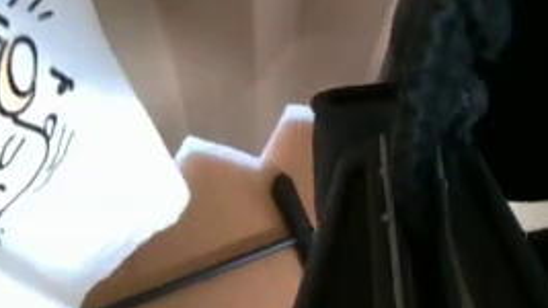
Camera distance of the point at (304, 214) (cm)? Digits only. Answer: 120.9
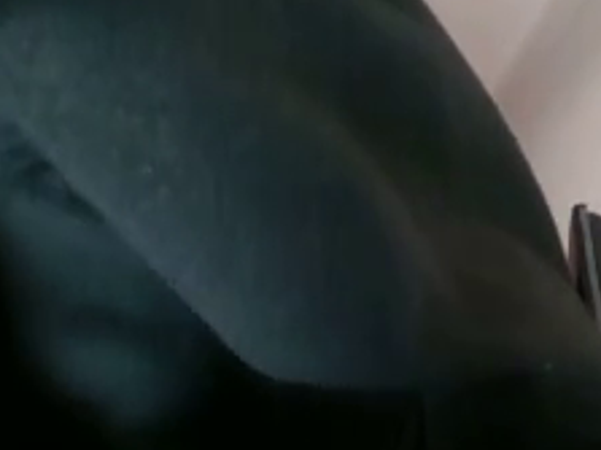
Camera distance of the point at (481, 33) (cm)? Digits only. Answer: 57.3
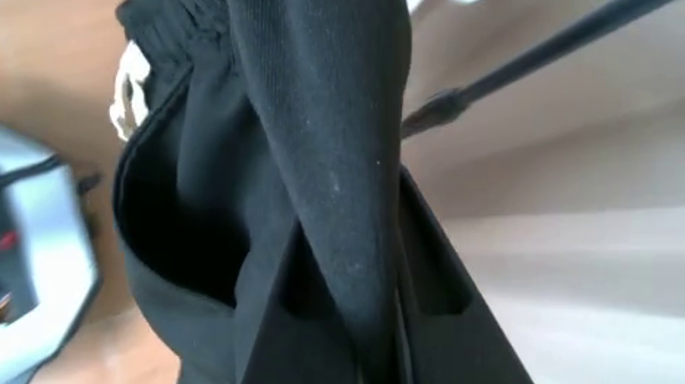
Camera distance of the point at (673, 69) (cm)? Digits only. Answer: 55.1
